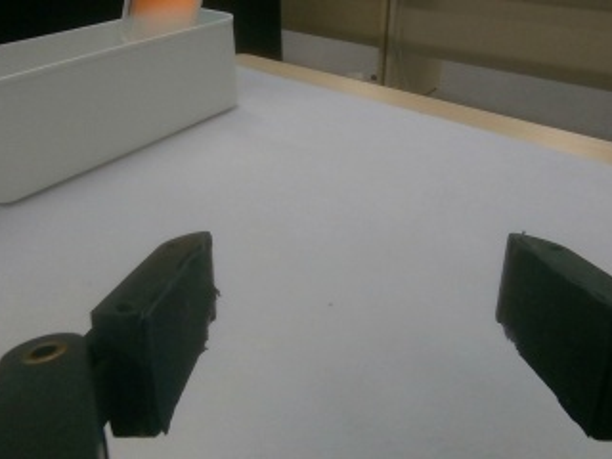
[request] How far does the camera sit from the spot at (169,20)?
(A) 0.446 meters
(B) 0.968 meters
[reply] (A)
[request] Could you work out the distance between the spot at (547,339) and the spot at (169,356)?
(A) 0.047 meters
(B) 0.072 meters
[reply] (B)
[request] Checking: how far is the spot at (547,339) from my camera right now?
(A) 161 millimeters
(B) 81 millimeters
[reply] (B)
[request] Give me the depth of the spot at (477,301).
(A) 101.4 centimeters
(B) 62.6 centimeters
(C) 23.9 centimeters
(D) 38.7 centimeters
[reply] (C)
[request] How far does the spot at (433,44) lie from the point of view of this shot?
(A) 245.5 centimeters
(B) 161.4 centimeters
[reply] (B)
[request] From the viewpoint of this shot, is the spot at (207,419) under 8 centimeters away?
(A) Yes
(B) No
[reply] (B)
